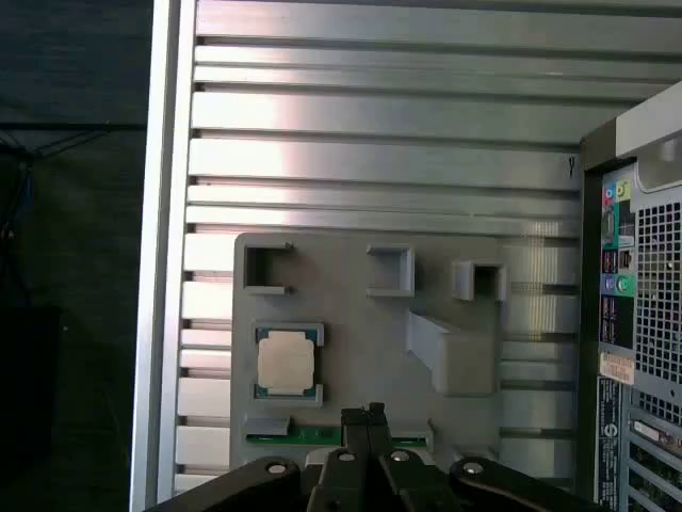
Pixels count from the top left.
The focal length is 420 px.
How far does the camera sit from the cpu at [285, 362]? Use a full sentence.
The distance from the camera to the cpu at [285, 362] comes out to 32.7 cm.

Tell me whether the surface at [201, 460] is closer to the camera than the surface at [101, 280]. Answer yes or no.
yes

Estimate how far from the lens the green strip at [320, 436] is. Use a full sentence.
The green strip at [320, 436] has a depth from the camera of 32.4 cm.

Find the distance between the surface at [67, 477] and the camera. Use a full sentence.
The surface at [67, 477] lies at roughly 119.0 cm from the camera.

